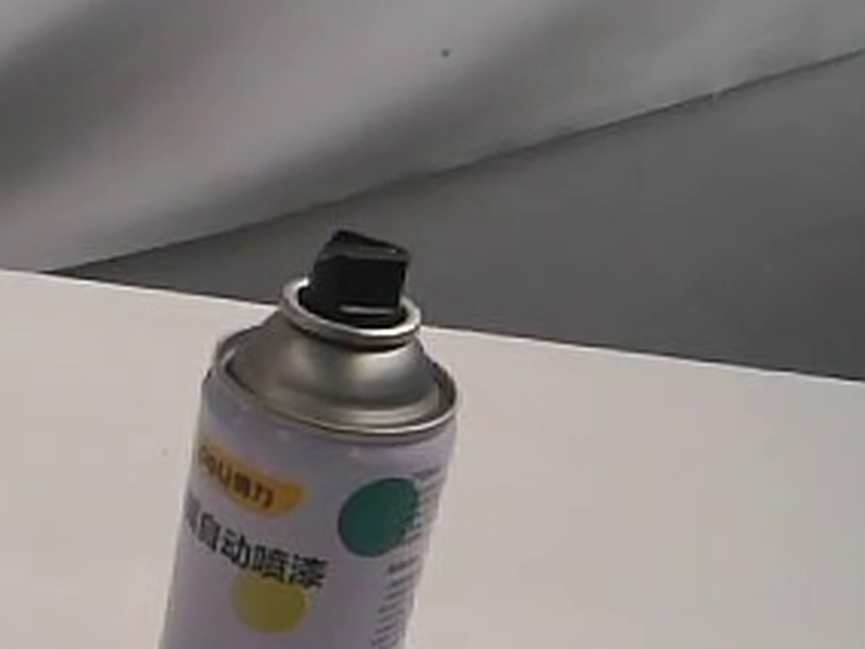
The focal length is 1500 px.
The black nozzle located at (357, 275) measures 2.0 centimetres across.
